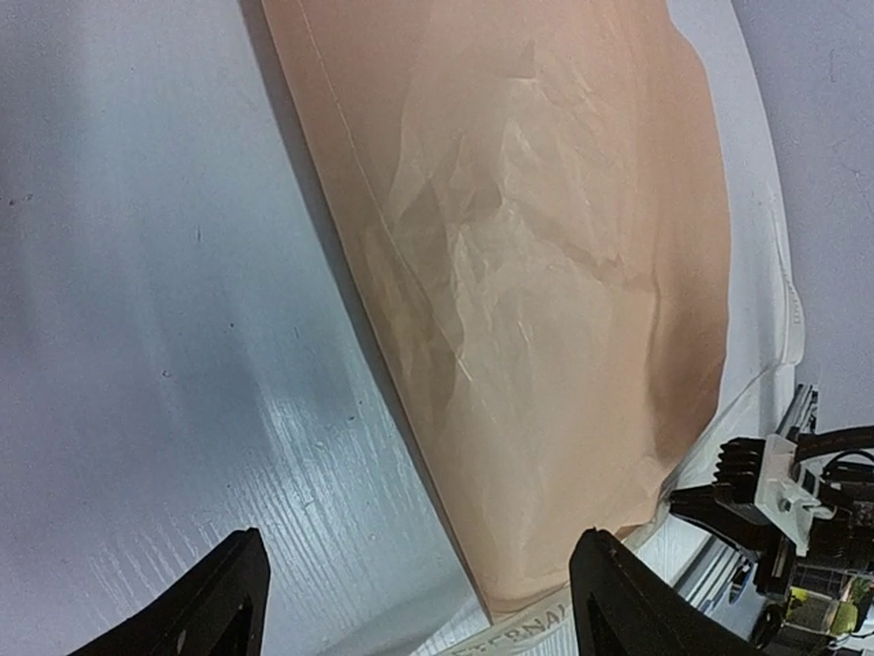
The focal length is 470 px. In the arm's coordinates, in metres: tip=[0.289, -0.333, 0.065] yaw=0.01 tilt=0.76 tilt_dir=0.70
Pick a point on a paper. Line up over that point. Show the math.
Paper: at (516, 157)
Going straight down, the gripper lands at: (314, 478)
Gap right in the image ≈ 0.032 m
Gap up in the image ≈ 0.094 m
Image right, in the arm's axes = (cos(yaw), sin(yaw)) = (cos(0.01), sin(0.01)) = (1.000, 0.010)
Image up, in the arm's axes = (-sin(yaw), cos(yaw)) = (-0.010, 1.000)
Move = gap right * image right + gap up * image up = 0.032 * (1.000, 0.010) + 0.094 * (-0.010, 1.000) = (0.031, 0.094) m
Target = tip + move = (0.289, -0.333) + (0.031, 0.094) = (0.320, -0.239) m
Length of the move = sqrt(0.031^2 + 0.094^2) = 0.099 m
Lined up before moving (within 0.02 m)? 0.099 >= 0.02, so no
